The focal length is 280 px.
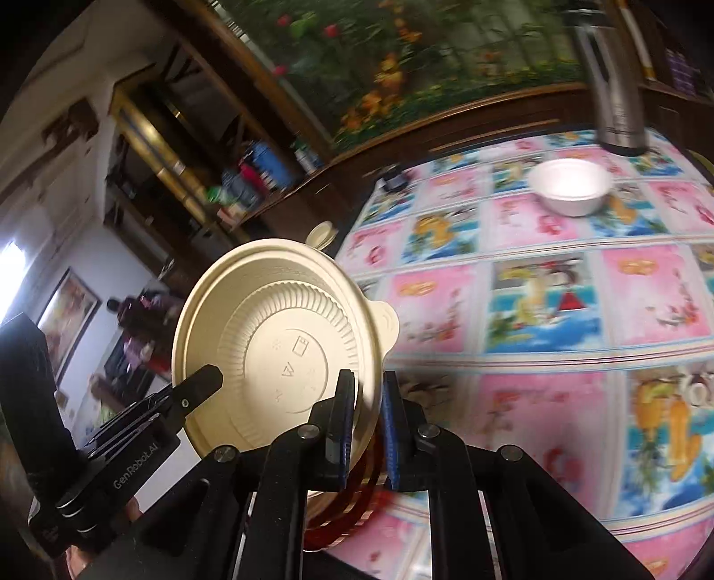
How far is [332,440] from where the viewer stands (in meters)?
0.08

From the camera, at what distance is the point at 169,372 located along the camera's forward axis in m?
2.77

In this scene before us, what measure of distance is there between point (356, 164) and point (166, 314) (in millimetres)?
2715

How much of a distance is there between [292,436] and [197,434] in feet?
0.39

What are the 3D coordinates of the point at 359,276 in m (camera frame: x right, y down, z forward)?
(-0.009, -0.051, 0.456)

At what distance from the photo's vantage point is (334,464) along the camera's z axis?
70 millimetres

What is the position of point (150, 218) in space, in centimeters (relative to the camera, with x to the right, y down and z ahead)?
(-284.8, -117.4, 268.7)

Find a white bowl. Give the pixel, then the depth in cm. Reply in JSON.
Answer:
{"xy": [570, 185], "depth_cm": 29.3}

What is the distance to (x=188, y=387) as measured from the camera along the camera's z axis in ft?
0.46

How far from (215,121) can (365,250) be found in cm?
220.8

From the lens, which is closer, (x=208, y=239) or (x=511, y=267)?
(x=511, y=267)

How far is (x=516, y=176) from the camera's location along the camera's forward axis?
0.40 m

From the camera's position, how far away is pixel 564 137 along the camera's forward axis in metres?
0.39

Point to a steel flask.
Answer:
[615,89]

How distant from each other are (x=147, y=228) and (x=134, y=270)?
116.6cm

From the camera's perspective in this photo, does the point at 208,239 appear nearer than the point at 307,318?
No

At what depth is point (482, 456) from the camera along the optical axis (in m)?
0.07

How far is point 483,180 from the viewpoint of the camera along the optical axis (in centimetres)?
44.2

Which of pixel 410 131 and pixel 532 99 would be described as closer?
pixel 532 99
